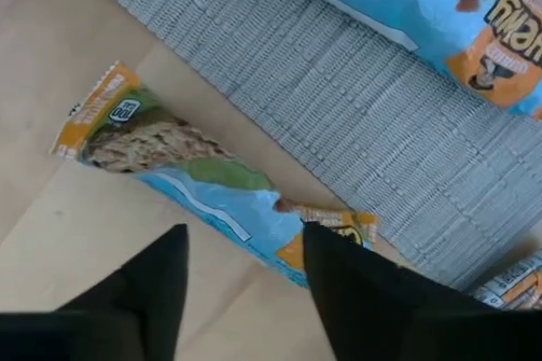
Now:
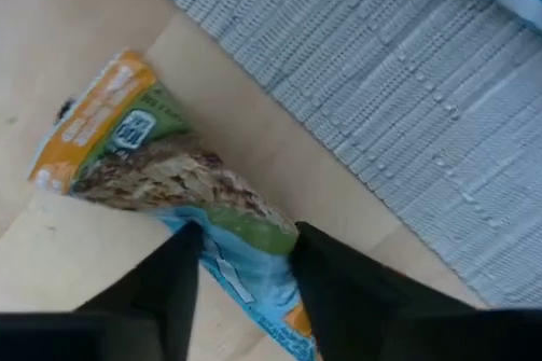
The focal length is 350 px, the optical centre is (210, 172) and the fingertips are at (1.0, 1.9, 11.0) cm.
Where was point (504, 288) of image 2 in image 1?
[416, 243]
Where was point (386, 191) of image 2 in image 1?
[320, 170]
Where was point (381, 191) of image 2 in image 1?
[317, 170]
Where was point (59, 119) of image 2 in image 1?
[70, 114]
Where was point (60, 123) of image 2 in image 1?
[73, 114]
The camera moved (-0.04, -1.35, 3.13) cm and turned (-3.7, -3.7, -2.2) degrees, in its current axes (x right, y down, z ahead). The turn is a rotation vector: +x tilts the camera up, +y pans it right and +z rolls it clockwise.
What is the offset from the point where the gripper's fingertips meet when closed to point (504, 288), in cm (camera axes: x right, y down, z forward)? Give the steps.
Match in image 1: (416, 243)
Lens distortion: small
Without the rotation = (416, 243) rotated by (3.7, 3.7, 2.2) degrees = (442, 231)
Disparity in x = 442 - 504 = -62 px
Pixels from centre = 442 - 210 = 232 px
Depth = (focal length * move right - pixels from centre * move ahead) / disparity = (350 * (-0.04) - 232 * 3.13) / (-62) = (-14 - 726.16) / (-62) = -740.16 / (-62) = 11.9 cm
Right of the camera = (x - centre x) * depth / focal length = (504 - 210) * 11.9 / 350 = 10.0 cm
Down from the camera = (y - centre y) * depth / focal length = (288 - 172) * 11.9 / 350 = 3.9 cm
Offset = (right, down, depth) - fingertips = (10.0, 3.9, 11.9) - (1.0, 1.9, 11.0) = (9.0, 2.0, 0.9) cm
Between the fingers? no
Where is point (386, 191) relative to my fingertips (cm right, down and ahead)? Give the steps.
Match in image 1: (320, 170)
Lens distortion: small
Without the rotation = (320, 170) rotated by (3.7, 3.7, 2.2) degrees = (346, 152)
Disparity in x = 346 - 386 = -40 px
Pixels from centre = 346 - 210 = 136 px
Depth = (focal length * move right - pixels from centre * move ahead) / disparity = (350 * (-0.04) - 136 * 3.13) / (-40) = (-14 - 425.68) / (-40) = -439.68 / (-40) = 11.0 cm
Right of the camera = (x - centre x) * depth / focal length = (386 - 210) * 11.0 / 350 = 5.5 cm
Down from the camera = (y - centre y) * depth / focal length = (191 - 172) * 11.0 / 350 = 0.6 cm
Offset = (right, down, depth) - fingertips = (5.5, 0.6, 11.0) - (1.0, 1.9, 11.0) = (4.5, -1.3, 0.0) cm
Between the fingers? maybe
